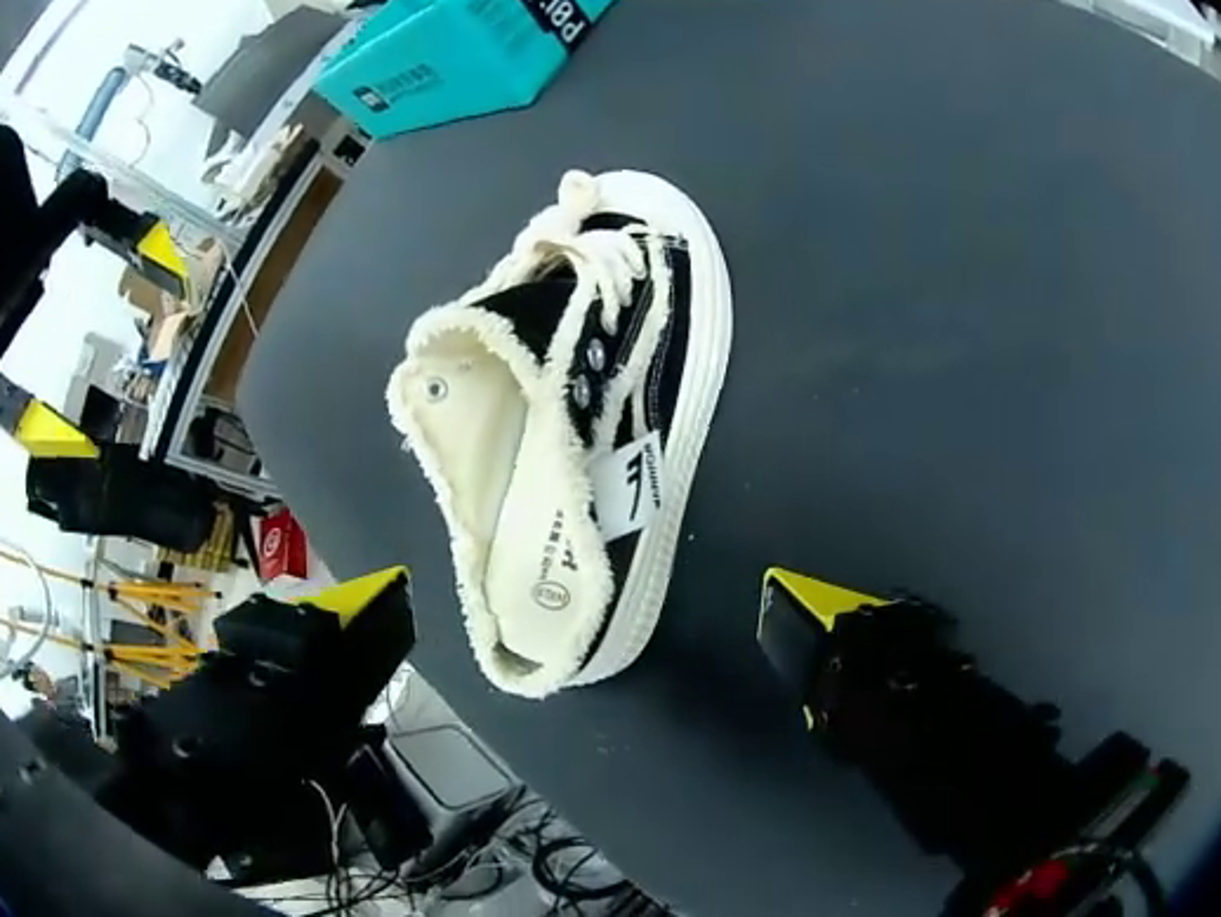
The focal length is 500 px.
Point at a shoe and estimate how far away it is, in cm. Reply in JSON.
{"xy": [573, 423], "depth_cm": 16.1}
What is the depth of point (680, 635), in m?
0.197
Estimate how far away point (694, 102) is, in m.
0.318
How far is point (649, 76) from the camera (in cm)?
35.9
